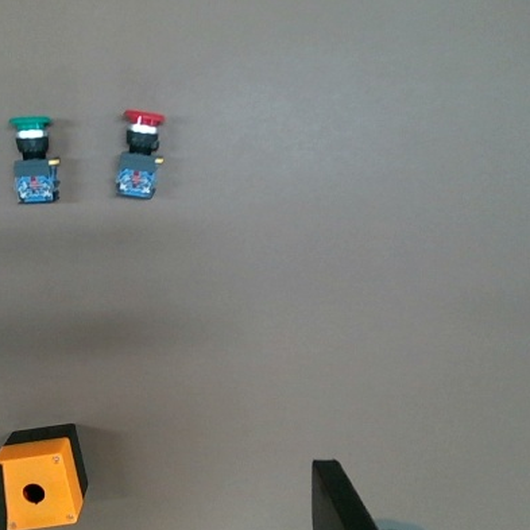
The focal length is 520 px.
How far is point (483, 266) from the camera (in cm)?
52.8
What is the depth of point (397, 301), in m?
0.54
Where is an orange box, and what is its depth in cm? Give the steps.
Position in the image: (42, 457)
Edges: (30, 431), (52, 525)
Apparent span = √((52 − 30)² + (525 − 431)²) = 97 px
Physical span ≈ 9.7 cm
Distance from the camera = focal length × physical span ÷ apparent span = 520 × 9.7 ÷ 97 = 52.0 cm
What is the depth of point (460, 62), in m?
0.49
